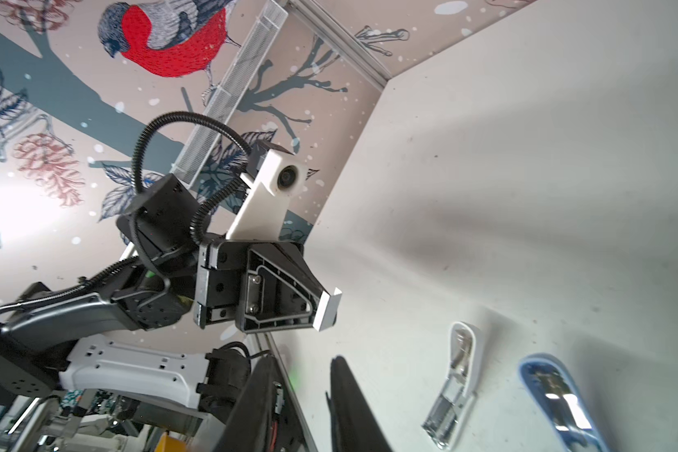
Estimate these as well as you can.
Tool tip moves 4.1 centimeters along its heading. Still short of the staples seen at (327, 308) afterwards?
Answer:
Yes
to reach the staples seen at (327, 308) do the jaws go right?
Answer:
Yes
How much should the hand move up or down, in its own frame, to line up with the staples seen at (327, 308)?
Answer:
4.0 centimeters down
